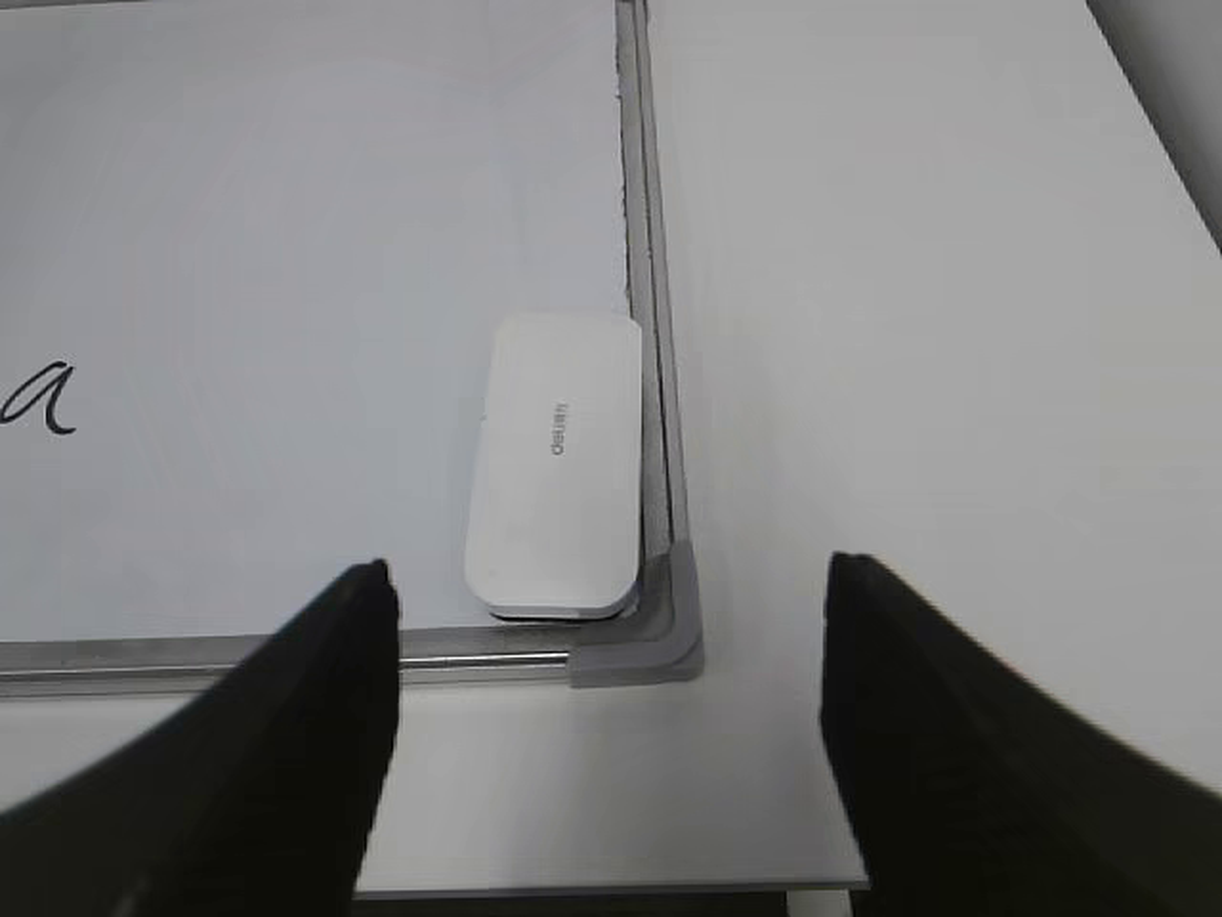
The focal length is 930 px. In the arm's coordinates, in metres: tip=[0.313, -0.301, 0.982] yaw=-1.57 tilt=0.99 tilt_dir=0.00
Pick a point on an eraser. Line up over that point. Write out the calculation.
Eraser: at (554, 467)
Where the gripper would land: (603, 861)
Offset right in the image ≈ -0.017 m
Offset up in the image ≈ 0.132 m
Image right, in the arm's axes = (cos(yaw), sin(yaw)) = (cos(-1.57), sin(-1.57)) = (0.001, -1.000)
Image up, in the arm's axes = (-sin(yaw), cos(yaw)) = (1.000, 0.001)
Move = offset right × image right + offset up × image up = -0.017 × (0.001, -1.000) + 0.132 × (1.000, 0.001) = (0.132, 0.017) m
Goal = tip + move = (0.313, -0.301) + (0.132, 0.017) = (0.445, -0.284) m
Distance to move = √(0.132² + 0.017²) = 0.133 m
Lined up before moving (within 0.02 m)? 0.133 ≥ 0.02, so no
